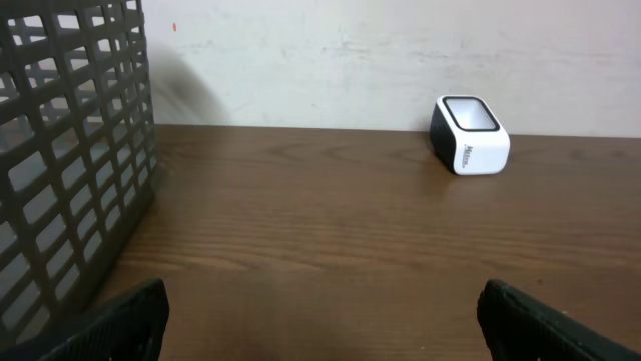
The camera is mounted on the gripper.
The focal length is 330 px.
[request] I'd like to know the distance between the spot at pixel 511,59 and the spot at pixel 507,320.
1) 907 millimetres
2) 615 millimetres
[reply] 2
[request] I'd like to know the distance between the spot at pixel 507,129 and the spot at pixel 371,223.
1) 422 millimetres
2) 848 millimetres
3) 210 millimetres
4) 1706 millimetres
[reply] 1
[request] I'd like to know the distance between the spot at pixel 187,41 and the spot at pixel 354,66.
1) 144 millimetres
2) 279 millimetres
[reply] 2
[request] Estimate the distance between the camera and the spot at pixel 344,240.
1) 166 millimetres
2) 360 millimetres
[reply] 2
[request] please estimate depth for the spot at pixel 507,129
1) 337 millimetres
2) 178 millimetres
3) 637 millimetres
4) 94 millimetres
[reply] 3
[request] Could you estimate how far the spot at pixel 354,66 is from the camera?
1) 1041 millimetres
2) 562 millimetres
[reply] 2
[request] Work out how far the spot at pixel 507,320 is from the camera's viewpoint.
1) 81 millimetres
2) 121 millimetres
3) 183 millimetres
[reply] 1
